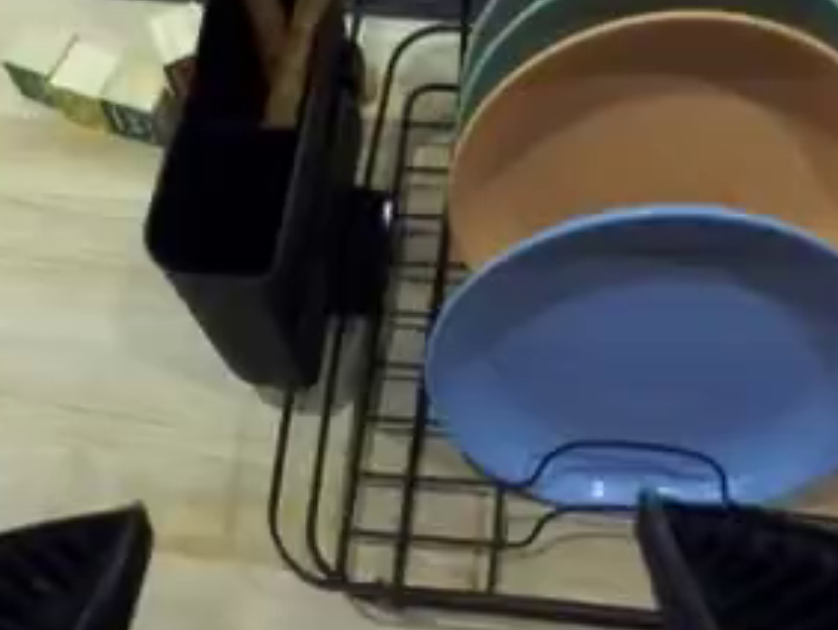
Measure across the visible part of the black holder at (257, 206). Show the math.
Real span ≈ 14.9 cm
Edges: (231, 366), (330, 14)
Span in pixels = √((330 − 231)² + (366 − 14)²) = 366 px
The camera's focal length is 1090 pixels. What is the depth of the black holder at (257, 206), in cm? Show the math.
Distance from the camera = focal length × real span ÷ span in pixels = 1090 × 14.9 ÷ 366 = 44.4 cm
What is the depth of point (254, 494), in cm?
49.9
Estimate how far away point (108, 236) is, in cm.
55.6
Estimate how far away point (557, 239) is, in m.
0.363
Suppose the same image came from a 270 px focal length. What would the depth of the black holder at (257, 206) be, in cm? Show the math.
Distance from the camera = focal length × real span ÷ span in pixels = 270 × 14.9 ÷ 366 = 11.0 cm
